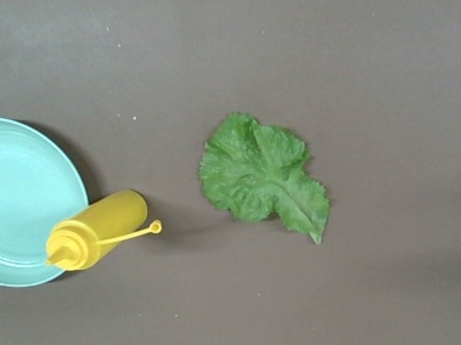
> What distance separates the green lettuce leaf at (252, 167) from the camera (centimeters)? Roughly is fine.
It's 52 centimeters away.
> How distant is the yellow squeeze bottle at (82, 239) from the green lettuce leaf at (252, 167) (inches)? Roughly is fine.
About 8 inches.
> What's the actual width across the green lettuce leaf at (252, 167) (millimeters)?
It's about 140 millimeters across.
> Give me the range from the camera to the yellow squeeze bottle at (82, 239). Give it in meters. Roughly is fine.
Estimated at 0.40 meters.
